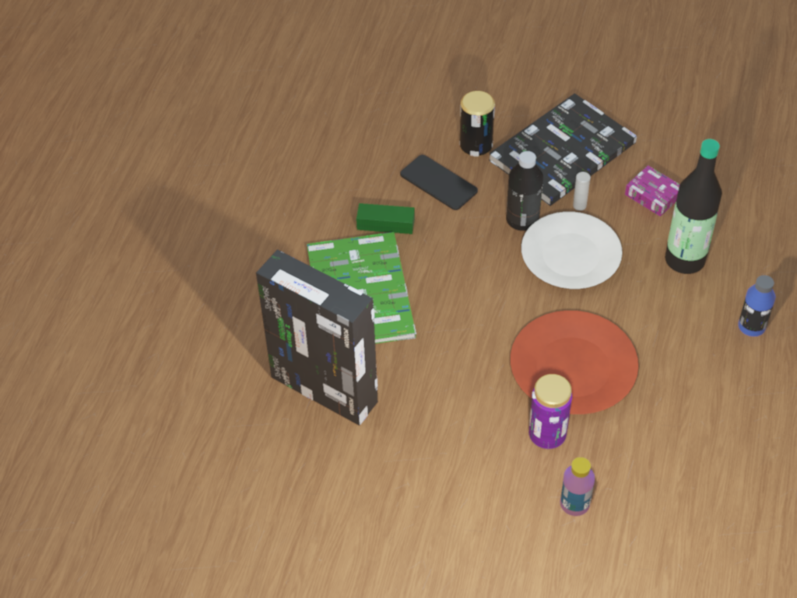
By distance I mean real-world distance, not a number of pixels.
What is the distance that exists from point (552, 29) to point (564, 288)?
27.94 inches

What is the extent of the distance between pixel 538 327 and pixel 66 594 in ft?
3.04

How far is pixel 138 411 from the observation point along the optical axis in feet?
8.12

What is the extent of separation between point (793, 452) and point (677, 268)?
0.42 m

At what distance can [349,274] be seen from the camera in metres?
2.64

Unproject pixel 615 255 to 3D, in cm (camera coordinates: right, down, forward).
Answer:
(40.3, -8.2, 265.4)

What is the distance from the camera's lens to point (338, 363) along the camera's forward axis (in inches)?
91.94

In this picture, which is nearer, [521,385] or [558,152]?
[521,385]

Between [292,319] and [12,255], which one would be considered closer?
[292,319]

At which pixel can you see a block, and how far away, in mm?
(385, 218), 2694 mm

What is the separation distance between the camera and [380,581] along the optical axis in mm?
2268

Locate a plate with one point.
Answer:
(571, 250)

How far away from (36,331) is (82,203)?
311mm

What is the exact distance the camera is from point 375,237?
269.3 cm

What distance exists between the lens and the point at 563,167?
109.70 inches

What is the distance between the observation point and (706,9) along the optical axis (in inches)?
121.84

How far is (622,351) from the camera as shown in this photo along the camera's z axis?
2.52 meters

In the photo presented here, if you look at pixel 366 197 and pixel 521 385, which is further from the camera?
pixel 366 197

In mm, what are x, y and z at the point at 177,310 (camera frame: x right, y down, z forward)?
(-404, 21, 2609)
